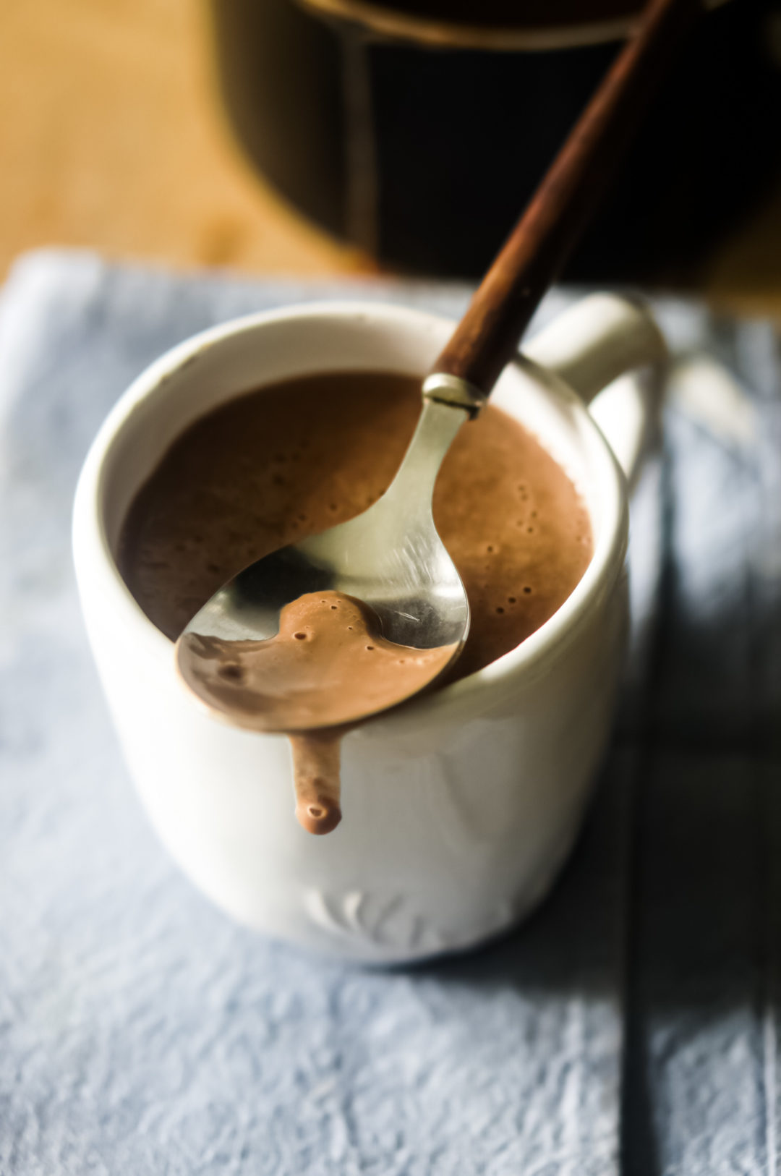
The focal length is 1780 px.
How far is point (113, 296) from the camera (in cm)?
39.9
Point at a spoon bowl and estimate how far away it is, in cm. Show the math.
Pixel: (353, 569)
Opposite edges: (191, 687), (468, 416)
Span in the image = sqrt((468 - 191)^2 + (687 - 416)^2) = 388 px
True span: about 5.7 cm
Depth = focal length * true span / span in the image = 1780 * 5.7 / 388 = 26.1 cm
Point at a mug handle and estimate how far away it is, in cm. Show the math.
Pixel: (604, 364)
Opposite edges: (582, 301), (634, 480)
Span in the image = sqrt((634 - 582)^2 + (480 - 301)^2) = 186 px
True span: about 3.2 cm
Depth = focal length * true span / span in the image = 1780 * 3.2 / 186 = 30.6 cm
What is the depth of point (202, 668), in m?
0.245
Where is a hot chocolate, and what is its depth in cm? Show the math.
Pixel: (327, 484)
Opposite edges: (122, 531), (589, 527)
Span in the image = sqrt((589 - 122)^2 + (531 - 527)^2) = 467 px
True span: about 7.5 cm
Depth = focal length * true span / span in the image = 1780 * 7.5 / 467 = 28.6 cm
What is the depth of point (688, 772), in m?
0.335
